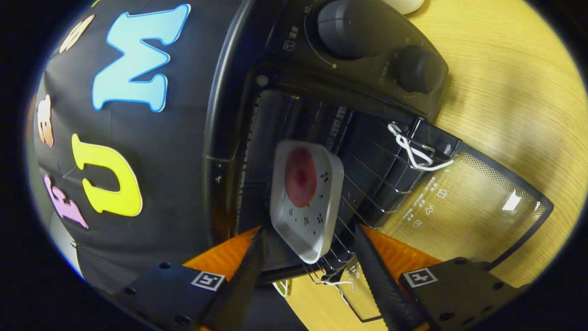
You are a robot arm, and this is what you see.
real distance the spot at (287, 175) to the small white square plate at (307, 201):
6.2 cm
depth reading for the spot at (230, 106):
7.8 cm
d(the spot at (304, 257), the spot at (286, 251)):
6.7 cm
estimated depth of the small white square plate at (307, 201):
21.4 cm
